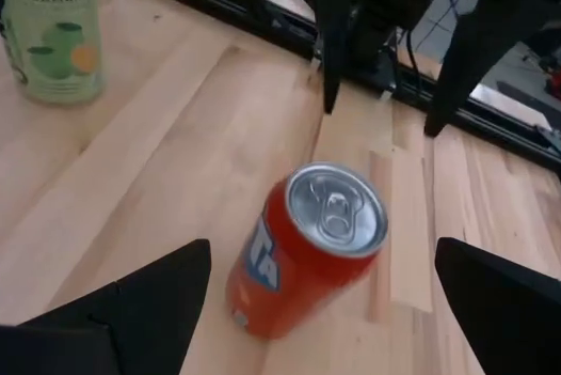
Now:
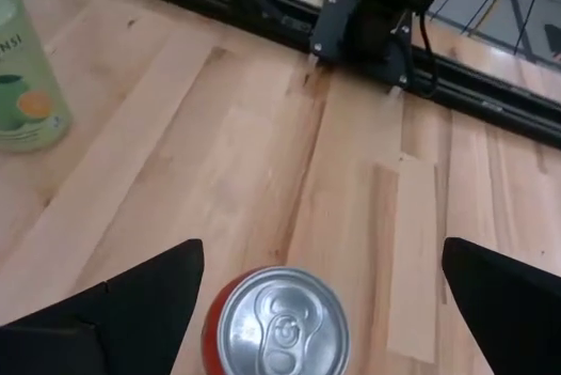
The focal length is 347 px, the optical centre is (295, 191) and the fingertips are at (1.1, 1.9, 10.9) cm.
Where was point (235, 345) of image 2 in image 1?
[300, 206]
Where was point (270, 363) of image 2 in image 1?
[328, 224]
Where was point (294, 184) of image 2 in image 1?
[304, 158]
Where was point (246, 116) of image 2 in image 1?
[259, 101]
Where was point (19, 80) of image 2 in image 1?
[80, 30]
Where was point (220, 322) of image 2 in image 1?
[285, 199]
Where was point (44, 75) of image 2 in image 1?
[97, 33]
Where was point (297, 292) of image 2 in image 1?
[341, 182]
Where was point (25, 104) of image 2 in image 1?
[77, 55]
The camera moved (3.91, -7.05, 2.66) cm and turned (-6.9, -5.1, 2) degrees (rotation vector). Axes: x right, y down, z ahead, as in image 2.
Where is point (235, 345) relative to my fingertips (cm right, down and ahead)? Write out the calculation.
Same point in image 1: (300, 206)
Lens distortion: small
With the camera's turn undone = (300, 206) rotated by (6.9, 5.1, -2) degrees = (331, 163)
Disparity in y = 163 - 345 = -182 px
Pixels from centre = 163 - 191 = -28 px
Depth = (focal length × move down - pixels from centre × move ahead) / disparity = (347 × (-7.05) - (-28) × 2.66) / (-182) = (-2446.35 - (-74.48)) / (-182) = -2371.87 / (-182) = 13.0 cm
Right of the camera = (x - centre x) × depth / focal length = (235 - 295) × 13.0 / 347 = -2.2 cm
Down from the camera = (y - centre y) × depth / focal length = (345 - 191) × 13.0 / 347 = 5.8 cm
From the fingertips = (right, down, depth) - fingertips = (-2.2, 5.8, 13.0) - (1.1, 1.9, 10.9) = (-3.3, 3.9, 2.1) cm
Between the fingers? no
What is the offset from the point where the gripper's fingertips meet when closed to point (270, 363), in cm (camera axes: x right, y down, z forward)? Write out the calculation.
Same point in image 1: (328, 224)
Lens distortion: small
With the camera's turn undone = (328, 224) rotated by (6.9, 5.1, -2) degrees = (360, 181)
Disparity in y = 181 - 363 = -182 px
Pixels from centre = 181 - 191 = -10 px
Depth = (focal length × move down - pixels from centre × move ahead) / disparity = (347 × (-7.05) - (-10) × 2.66) / (-182) = (-2446.35 - (-26.6)) / (-182) = -2419.75 / (-182) = 13.3 cm
Right of the camera = (x - centre x) × depth / focal length = (270 - 295) × 13.3 / 347 = -1.0 cm
Down from the camera = (y - centre y) × depth / focal length = (363 - 191) × 13.3 / 347 = 6.6 cm
From the fingertips = (right, down, depth) - fingertips = (-1.0, 6.6, 13.3) - (1.1, 1.9, 10.9) = (-2.1, 4.7, 2.4) cm
Between the fingers? no
